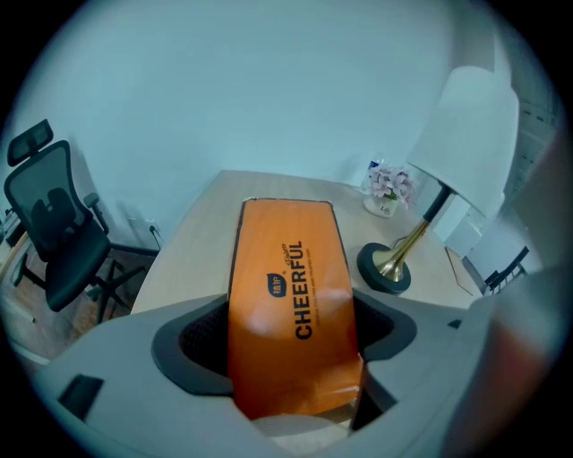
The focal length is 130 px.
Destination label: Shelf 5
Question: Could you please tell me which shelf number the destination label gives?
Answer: The destination label gives shelf number 5.

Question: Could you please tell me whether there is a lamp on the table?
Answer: Yes, there is a lamp on the table.

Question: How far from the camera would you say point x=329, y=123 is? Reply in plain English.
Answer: I'd say 45.9 centimetres.

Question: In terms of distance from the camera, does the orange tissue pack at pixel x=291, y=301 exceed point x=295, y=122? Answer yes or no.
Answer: no

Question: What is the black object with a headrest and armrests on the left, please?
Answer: An office chair.

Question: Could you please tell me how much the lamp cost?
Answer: Can't tell from the photo.

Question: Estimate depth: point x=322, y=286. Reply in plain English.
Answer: That's 8.8 centimetres.

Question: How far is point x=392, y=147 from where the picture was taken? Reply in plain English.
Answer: Somewhere near 53.2 centimetres.

